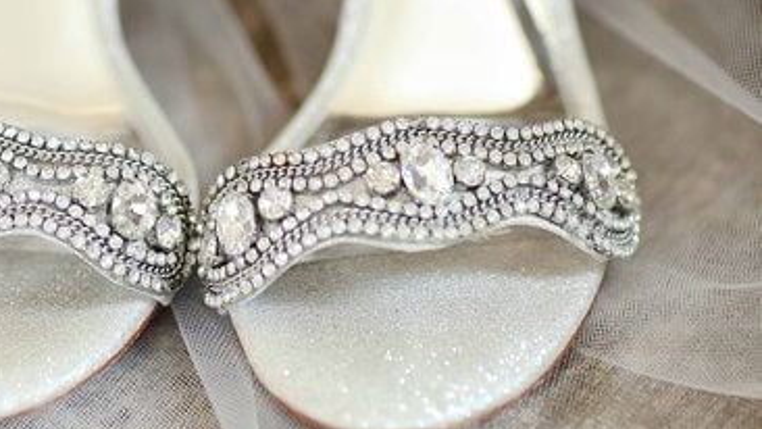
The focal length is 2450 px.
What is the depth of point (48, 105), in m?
0.523
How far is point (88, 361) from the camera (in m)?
0.472
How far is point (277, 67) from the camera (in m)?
0.569
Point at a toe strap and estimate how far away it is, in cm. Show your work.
Pixel: (415, 194)
Opposite edges: (202, 228), (631, 169)
Size in the image = √((631 − 202)² + (228 − 169)²) = 433 px
True size ≈ 8.3 cm
Distance from the camera = focal length × true size / size in the image = 2450 × 8.3 / 433 = 47.0 cm
